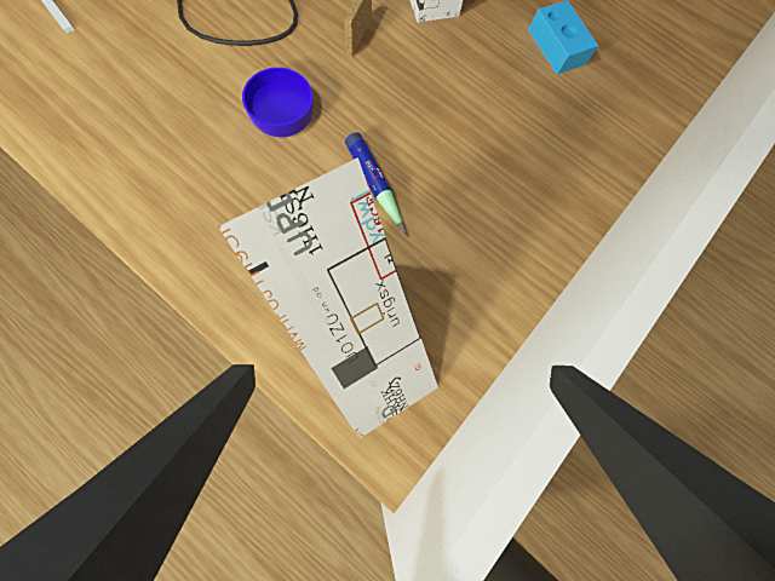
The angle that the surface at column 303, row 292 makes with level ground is 50 degrees.
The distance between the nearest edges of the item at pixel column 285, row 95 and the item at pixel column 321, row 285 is 0.14 meters.
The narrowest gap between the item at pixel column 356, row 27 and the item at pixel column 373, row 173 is 0.10 meters.
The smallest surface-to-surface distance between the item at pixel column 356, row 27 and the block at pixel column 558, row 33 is 0.18 meters.
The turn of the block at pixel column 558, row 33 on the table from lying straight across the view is 66 degrees.
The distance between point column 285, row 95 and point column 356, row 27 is 0.10 meters.
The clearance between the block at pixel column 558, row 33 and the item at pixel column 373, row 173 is 0.23 meters.
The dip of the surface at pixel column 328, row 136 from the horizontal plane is 0 degrees.
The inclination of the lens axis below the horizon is 75 degrees.
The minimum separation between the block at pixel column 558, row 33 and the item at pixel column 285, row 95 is 0.26 meters.
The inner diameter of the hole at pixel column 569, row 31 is 0.02 meters.
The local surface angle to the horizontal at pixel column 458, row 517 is 90 degrees.
